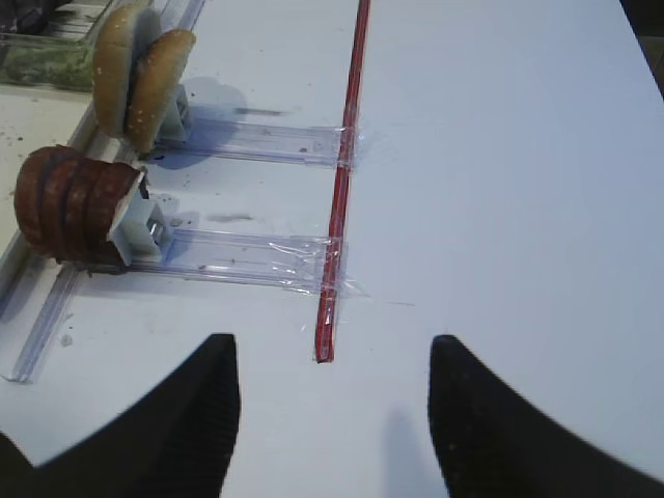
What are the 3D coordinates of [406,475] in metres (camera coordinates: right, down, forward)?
(0.036, 0.124, 0.261)

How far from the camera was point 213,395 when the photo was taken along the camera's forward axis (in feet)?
0.319

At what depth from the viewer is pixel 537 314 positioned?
12.41 inches

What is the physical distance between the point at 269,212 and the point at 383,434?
166mm

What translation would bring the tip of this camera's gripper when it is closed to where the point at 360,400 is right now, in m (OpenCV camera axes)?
(0.014, 0.060, 0.163)

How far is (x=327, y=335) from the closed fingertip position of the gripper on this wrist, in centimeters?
18.7

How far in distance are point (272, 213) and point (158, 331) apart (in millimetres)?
110

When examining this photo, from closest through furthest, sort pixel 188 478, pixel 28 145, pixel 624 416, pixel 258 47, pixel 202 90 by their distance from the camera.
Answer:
pixel 188 478, pixel 624 416, pixel 28 145, pixel 202 90, pixel 258 47

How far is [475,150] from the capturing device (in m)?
0.397

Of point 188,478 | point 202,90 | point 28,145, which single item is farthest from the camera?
point 202,90

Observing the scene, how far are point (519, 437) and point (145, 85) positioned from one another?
31.4 cm

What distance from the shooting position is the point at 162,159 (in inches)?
15.19

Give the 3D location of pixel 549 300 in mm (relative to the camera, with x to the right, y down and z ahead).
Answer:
(135, 42, 321)

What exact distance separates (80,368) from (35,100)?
0.246 metres

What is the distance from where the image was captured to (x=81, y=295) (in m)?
0.317

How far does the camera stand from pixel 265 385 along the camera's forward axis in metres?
0.286

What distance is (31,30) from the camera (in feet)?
1.435

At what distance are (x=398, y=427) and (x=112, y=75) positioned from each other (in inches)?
10.58

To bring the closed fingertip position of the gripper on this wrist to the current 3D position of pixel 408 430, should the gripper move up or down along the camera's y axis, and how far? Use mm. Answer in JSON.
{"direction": "down", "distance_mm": 73}

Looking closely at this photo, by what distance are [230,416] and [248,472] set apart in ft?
0.565

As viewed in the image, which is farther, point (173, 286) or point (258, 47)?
point (258, 47)

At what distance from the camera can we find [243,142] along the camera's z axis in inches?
15.66

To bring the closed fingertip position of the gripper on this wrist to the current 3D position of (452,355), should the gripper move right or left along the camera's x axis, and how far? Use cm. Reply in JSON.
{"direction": "right", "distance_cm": 2.4}

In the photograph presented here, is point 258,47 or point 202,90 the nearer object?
point 202,90

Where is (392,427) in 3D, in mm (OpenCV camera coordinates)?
(31, 105, 274)

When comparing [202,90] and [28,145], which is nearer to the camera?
[28,145]

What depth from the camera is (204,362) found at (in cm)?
10.0
